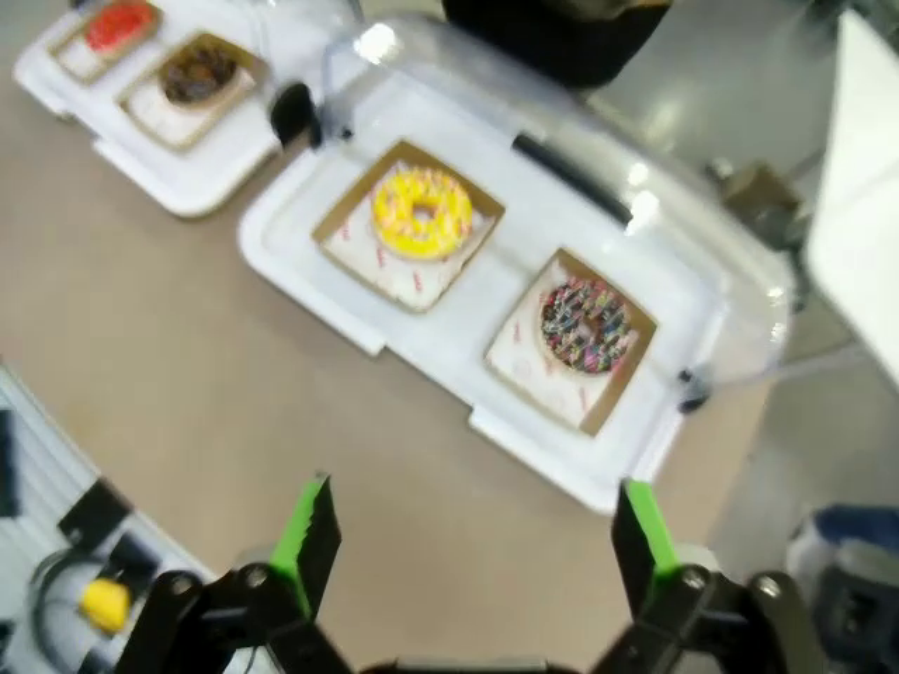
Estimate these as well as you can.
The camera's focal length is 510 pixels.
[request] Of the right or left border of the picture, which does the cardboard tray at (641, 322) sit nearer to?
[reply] right
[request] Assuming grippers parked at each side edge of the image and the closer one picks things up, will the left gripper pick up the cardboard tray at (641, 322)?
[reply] no
